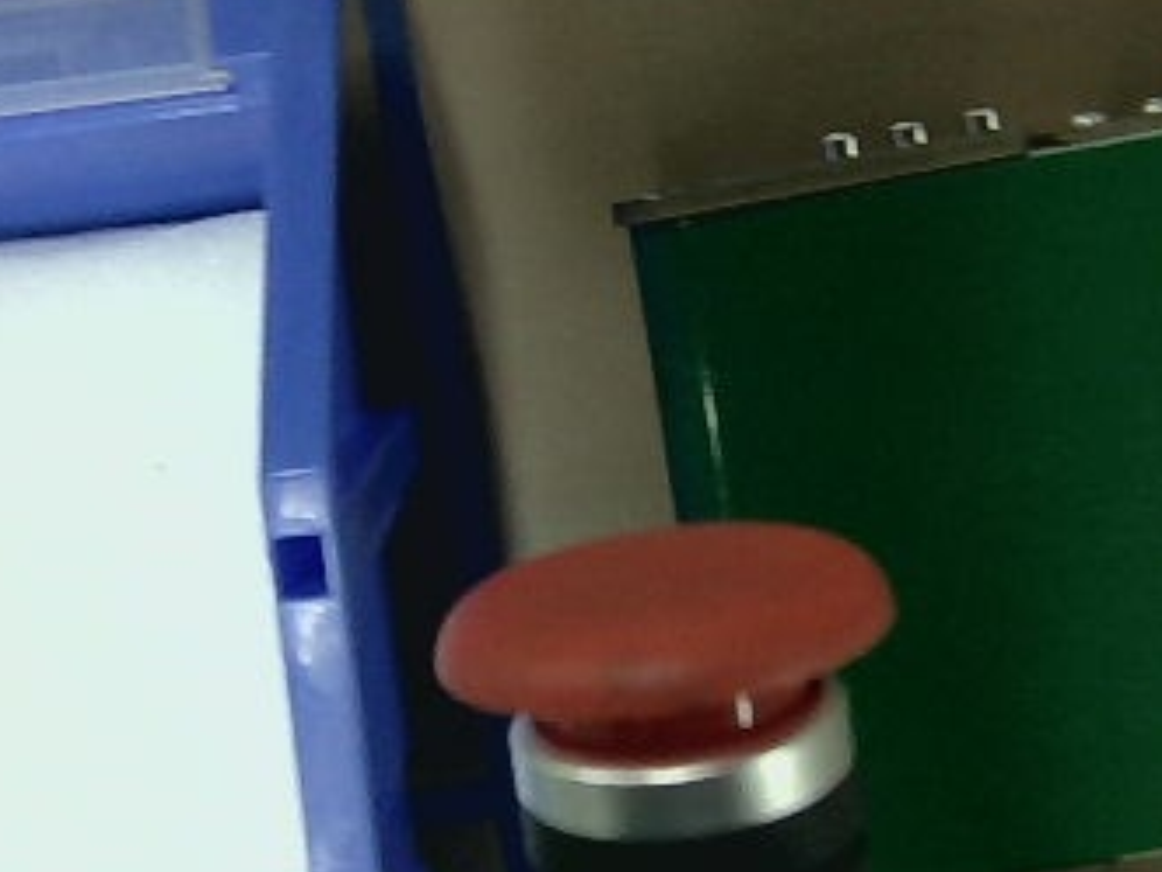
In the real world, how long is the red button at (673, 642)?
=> Roughly 44 mm at its longest.
